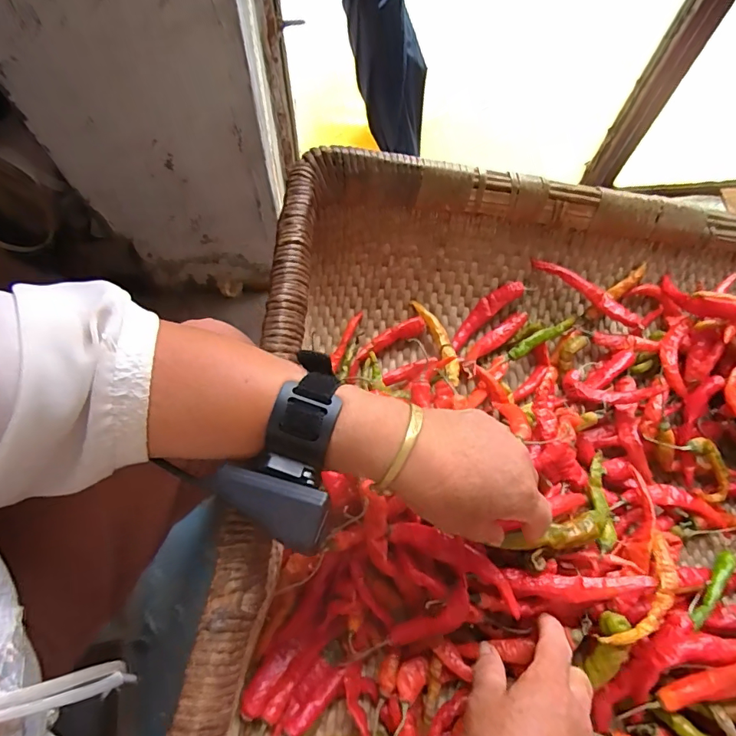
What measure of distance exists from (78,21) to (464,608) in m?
0.603

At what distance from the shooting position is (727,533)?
39.7 centimetres

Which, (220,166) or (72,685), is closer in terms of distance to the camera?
(72,685)

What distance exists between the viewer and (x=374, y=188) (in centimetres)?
40.3

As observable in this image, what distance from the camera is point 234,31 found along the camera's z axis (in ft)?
1.440

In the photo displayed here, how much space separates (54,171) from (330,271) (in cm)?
44.6

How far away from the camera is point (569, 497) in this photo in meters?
0.347

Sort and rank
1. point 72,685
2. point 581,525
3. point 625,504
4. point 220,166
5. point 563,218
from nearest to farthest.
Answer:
1. point 72,685
2. point 581,525
3. point 625,504
4. point 563,218
5. point 220,166

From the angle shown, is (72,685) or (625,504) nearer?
(72,685)

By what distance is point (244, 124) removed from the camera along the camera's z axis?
530mm

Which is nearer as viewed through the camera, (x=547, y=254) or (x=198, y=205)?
(x=547, y=254)

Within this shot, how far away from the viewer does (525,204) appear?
424 mm

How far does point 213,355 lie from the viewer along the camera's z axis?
26.2 centimetres

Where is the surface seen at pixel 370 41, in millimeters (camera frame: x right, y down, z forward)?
(3, -424, 582)

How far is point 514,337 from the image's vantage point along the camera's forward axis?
0.454 meters

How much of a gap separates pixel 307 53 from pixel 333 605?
2.304 feet

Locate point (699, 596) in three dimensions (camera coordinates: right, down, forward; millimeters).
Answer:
(254, 174, 355)

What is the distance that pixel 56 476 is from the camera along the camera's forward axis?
25.2 cm

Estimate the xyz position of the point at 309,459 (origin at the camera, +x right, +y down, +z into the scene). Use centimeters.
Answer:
(-3.4, 5.2, 26.1)

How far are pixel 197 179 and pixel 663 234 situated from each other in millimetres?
561

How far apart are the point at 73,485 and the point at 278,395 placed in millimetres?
134

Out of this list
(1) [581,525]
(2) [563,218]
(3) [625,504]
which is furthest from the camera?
(2) [563,218]

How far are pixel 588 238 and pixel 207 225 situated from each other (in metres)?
0.532
